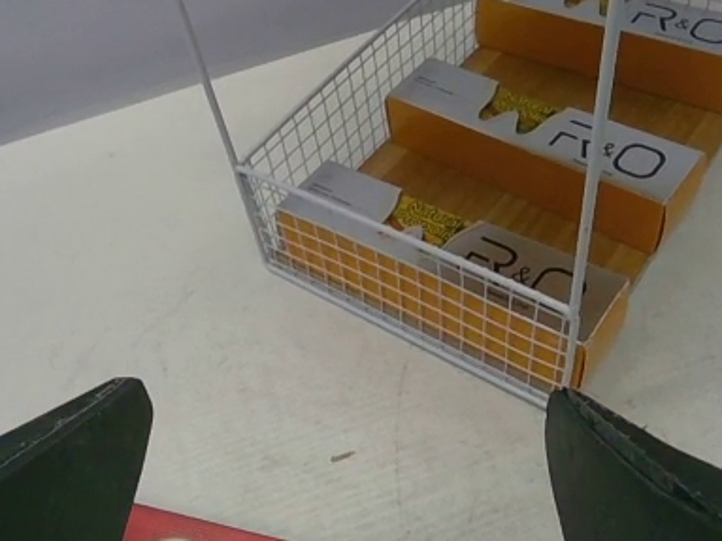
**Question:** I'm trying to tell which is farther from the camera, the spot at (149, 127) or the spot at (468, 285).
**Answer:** The spot at (149, 127).

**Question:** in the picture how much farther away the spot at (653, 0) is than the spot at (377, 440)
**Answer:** 5.1 inches.

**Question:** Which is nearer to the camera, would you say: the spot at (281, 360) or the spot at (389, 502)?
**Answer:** The spot at (389, 502).

